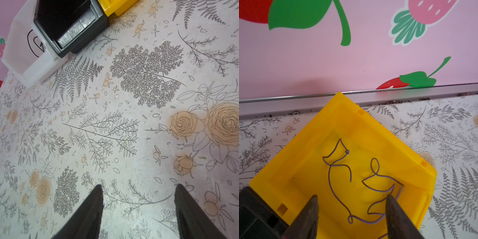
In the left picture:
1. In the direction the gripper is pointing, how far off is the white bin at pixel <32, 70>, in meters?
about 0.242 meters
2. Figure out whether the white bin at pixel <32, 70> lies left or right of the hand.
left
